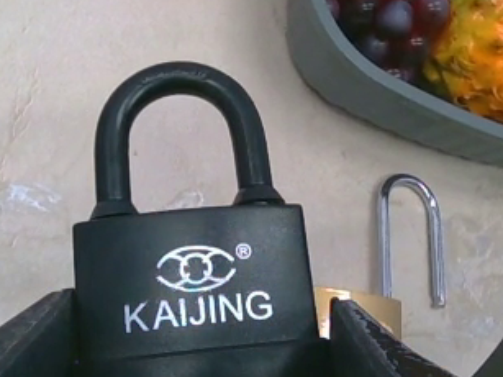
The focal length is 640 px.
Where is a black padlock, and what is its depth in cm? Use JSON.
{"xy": [197, 331], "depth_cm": 13.4}
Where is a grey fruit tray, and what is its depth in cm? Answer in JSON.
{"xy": [328, 61], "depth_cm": 34.6}
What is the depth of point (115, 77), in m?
0.342
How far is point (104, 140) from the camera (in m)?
0.154
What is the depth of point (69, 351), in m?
0.142
